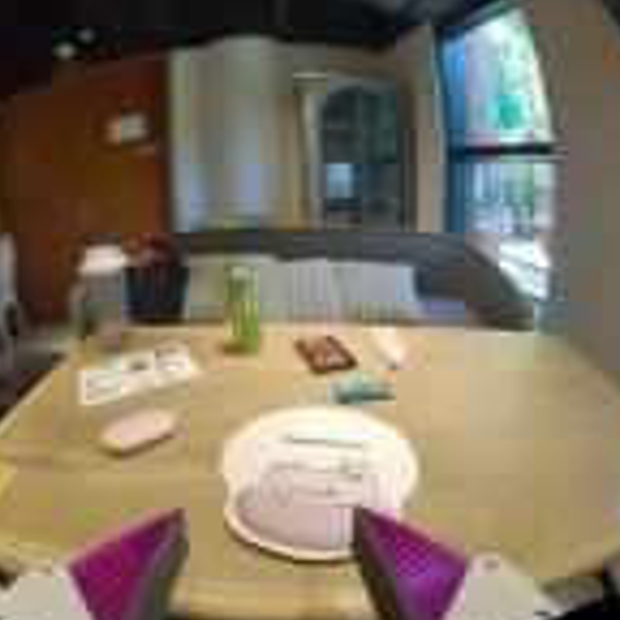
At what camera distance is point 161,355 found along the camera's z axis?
0.684m

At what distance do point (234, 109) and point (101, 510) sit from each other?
3.177m

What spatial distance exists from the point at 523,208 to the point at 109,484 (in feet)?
6.970

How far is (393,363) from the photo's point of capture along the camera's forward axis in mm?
652

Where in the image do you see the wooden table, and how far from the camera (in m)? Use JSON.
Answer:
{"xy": [488, 449], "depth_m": 0.425}

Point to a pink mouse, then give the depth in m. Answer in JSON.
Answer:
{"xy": [139, 432], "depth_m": 0.423}

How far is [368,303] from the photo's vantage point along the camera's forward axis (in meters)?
1.442

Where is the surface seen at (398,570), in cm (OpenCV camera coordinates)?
(3.0, 7.8, 9.3)

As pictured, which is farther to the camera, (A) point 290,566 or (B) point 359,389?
(B) point 359,389

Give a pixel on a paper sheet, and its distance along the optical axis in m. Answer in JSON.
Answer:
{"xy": [139, 376], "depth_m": 0.600}

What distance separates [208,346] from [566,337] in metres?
1.307

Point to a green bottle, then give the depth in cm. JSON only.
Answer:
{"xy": [247, 312], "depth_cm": 66.2}

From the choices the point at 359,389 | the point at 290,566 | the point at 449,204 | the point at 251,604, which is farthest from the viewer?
the point at 449,204

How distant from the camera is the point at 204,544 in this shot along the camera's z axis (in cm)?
29.0

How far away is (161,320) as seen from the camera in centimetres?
134.3

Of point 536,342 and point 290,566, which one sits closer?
point 290,566

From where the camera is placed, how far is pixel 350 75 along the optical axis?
2.551 m

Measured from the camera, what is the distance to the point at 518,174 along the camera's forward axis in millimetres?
1722

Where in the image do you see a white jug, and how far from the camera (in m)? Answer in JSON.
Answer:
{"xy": [105, 299], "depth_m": 0.661}

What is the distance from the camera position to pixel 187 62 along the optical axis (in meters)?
2.646

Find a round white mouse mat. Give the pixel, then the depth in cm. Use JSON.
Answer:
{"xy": [320, 480], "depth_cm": 37.8}

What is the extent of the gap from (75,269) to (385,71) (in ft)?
10.904

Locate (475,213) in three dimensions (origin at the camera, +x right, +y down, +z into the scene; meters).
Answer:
(1.101, -0.668, 2.261)
